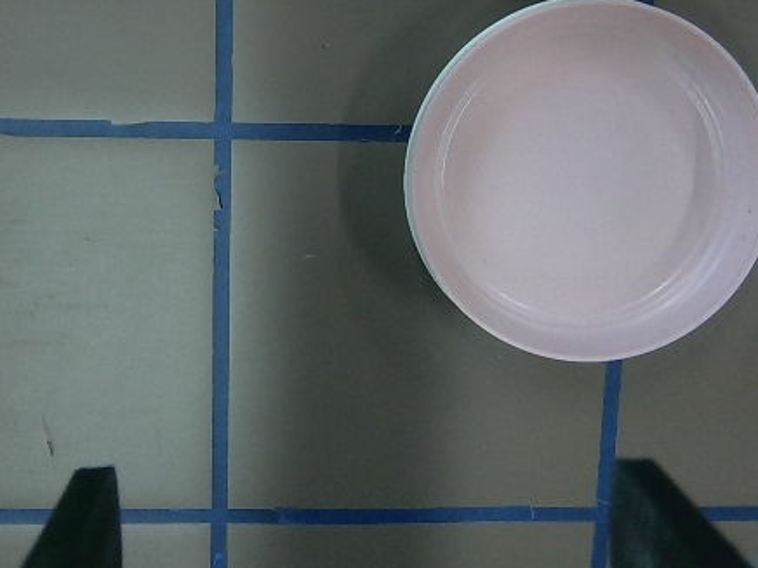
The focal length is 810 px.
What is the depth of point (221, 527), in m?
0.501
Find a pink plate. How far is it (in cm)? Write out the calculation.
Location: (591, 164)
Edge pixels: (522, 348), (658, 9)
Size in the image = sqrt((658 - 522)^2 + (348 - 9)^2) = 365 px
Real size ≈ 20.1 cm
Distance = focal length * real size / size in the image = 810 * 20.1 / 365 = 44.6 cm
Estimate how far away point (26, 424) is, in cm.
48.8
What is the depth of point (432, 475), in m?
0.501
